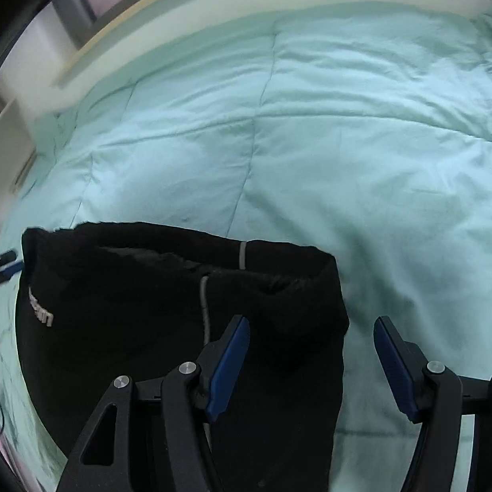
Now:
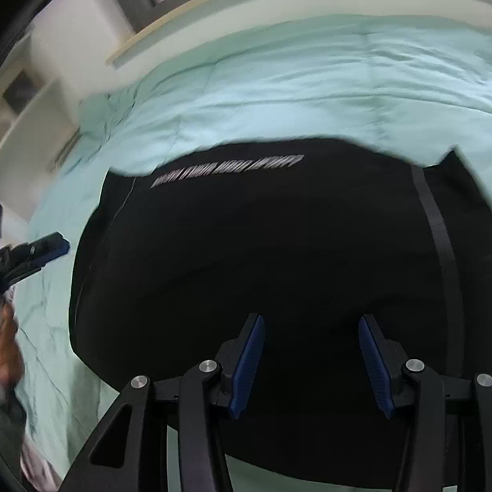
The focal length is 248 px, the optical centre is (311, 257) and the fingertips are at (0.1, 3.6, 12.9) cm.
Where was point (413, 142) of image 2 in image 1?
[278, 182]
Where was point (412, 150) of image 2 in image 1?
[275, 193]
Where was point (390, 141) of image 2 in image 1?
[253, 181]
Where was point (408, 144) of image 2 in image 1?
[271, 186]
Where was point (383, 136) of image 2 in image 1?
[249, 174]
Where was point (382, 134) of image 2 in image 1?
[249, 172]
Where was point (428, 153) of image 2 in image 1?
[294, 197]
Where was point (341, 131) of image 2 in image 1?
[206, 173]
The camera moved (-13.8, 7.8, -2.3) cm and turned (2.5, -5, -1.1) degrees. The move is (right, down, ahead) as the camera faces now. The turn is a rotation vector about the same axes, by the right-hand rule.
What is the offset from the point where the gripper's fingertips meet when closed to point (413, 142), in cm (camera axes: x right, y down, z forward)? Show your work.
In image 1: (278, 182)
Lens distortion: too large to triangulate
Depth ≈ 26.8 cm
Right of the camera ≈ 12.9 cm
Down from the camera ≈ -14.5 cm
Offset = (right, down, depth) - fingertips = (12.9, -14.5, 26.8) - (0.1, 3.6, 12.9) = (12.8, -18.1, 13.9) cm
Between the fingers? no
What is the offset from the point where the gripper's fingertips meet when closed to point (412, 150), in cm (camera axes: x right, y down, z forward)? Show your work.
In image 1: (275, 193)
Lens distortion: too large to triangulate
Depth ≈ 26.5 cm
Right of the camera ≈ 12.4 cm
Down from the camera ≈ -13.1 cm
Offset = (right, down, depth) - fingertips = (12.4, -13.1, 26.5) - (0.1, 3.6, 12.9) = (12.3, -16.7, 13.6) cm
Between the fingers? no
